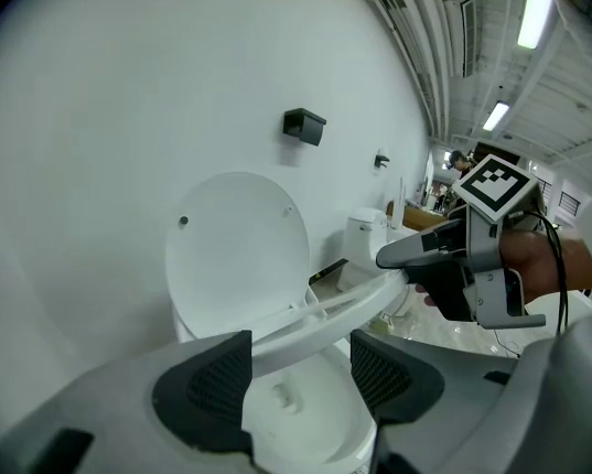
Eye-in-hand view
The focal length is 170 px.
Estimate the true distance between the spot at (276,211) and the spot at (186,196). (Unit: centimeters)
20.6 cm
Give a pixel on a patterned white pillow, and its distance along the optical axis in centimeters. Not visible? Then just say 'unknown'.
unknown
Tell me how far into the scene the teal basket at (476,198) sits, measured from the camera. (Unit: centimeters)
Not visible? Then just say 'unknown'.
unknown
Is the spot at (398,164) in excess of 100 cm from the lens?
yes
